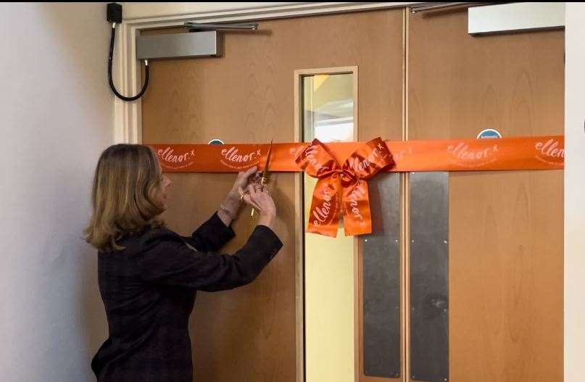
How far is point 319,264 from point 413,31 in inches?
30.6

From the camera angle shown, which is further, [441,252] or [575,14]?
[441,252]

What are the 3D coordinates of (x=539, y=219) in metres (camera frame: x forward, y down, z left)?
(1.58, 0.08, -0.71)

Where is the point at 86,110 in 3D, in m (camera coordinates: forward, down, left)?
(1.76, -0.26, 0.65)

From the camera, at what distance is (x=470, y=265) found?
1.64 meters

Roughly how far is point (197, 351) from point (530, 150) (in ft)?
4.07

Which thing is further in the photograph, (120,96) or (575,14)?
(120,96)

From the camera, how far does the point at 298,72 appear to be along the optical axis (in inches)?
69.7

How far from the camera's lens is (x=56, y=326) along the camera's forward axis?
1646 mm

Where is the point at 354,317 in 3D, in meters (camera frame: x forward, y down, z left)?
(1.73, 0.39, -0.19)

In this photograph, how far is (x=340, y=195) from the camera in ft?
5.60

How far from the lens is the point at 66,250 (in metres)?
1.69

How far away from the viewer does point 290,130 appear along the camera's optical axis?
1.78 metres

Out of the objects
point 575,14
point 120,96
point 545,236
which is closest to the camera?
point 575,14

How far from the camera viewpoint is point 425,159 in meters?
1.64

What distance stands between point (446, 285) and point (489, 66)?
0.65m

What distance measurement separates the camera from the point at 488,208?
1619mm

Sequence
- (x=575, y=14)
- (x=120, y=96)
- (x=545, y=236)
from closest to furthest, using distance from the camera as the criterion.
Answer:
(x=575, y=14), (x=545, y=236), (x=120, y=96)

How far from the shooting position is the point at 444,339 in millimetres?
1659

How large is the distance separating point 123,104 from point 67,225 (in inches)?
18.2

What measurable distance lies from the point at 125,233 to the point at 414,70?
0.96 m

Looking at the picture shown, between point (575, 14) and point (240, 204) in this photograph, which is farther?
point (240, 204)

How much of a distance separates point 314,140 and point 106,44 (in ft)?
2.55
